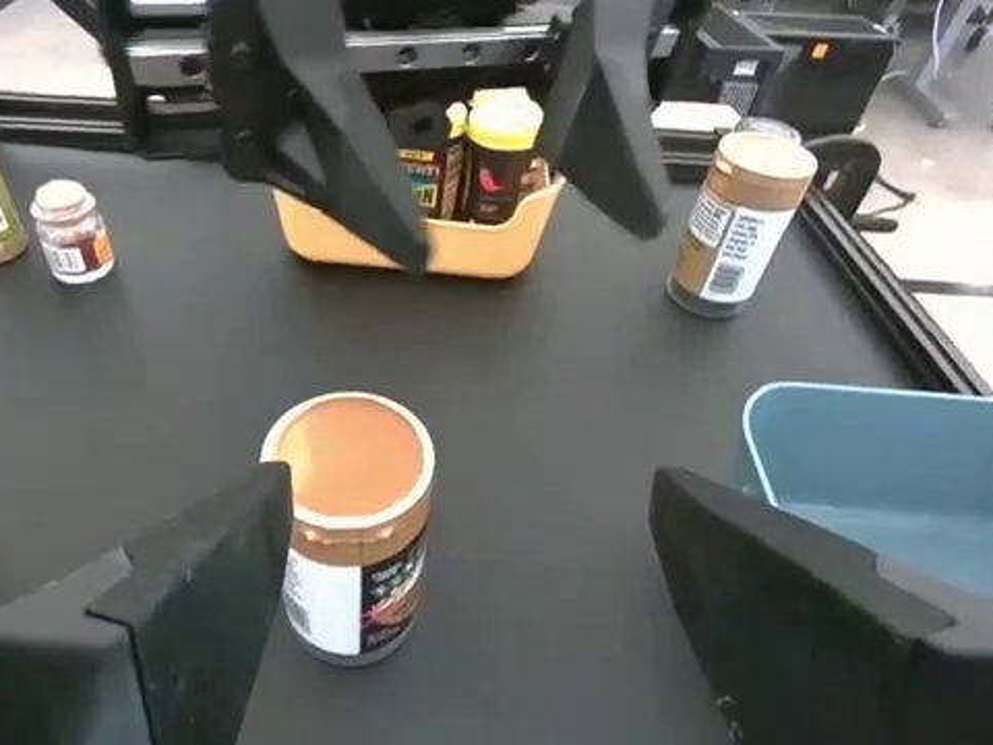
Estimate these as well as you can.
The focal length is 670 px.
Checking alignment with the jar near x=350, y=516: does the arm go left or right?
left
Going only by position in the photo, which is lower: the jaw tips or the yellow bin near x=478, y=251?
the jaw tips
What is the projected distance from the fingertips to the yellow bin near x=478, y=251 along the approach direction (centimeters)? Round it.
roughly 36 cm
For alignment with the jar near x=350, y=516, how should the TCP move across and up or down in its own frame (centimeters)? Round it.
left by 3 cm, down by 6 cm
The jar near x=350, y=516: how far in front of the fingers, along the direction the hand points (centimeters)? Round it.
roughly 8 cm
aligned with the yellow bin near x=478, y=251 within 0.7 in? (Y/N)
N
